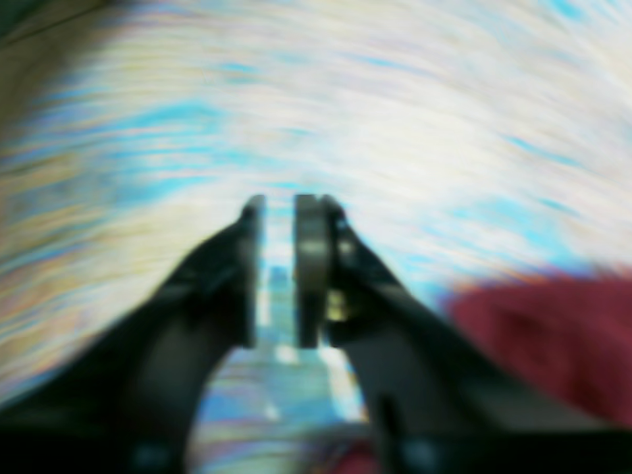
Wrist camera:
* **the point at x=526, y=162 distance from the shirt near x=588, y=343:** 4.6 inches
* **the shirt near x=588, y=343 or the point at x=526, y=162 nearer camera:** The shirt near x=588, y=343
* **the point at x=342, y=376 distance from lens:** 8.1 inches
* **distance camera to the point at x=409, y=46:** 11.8 inches
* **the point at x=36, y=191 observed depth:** 10.7 inches
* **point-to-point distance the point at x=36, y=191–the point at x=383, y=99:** 11.3 inches
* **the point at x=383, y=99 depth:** 11.1 inches
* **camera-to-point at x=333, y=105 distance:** 11.1 inches
